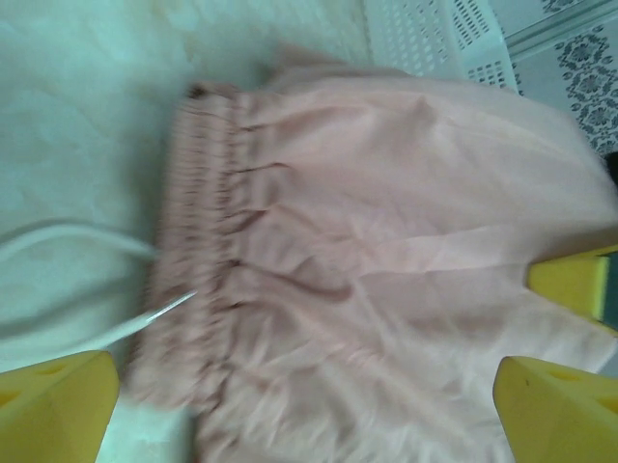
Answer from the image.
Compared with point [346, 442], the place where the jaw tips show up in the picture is higher.
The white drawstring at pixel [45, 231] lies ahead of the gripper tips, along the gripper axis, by 7.1 centimeters.
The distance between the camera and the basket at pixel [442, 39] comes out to 35.2 centimeters.
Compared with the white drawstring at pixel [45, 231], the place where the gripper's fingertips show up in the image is lower.
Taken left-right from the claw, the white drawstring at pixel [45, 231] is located 10.8 centimeters left.
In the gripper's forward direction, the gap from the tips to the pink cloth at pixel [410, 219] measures 12.3 centimeters.
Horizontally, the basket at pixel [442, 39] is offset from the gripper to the right.
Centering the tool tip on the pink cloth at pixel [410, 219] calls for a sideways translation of 5.8 centimeters right.
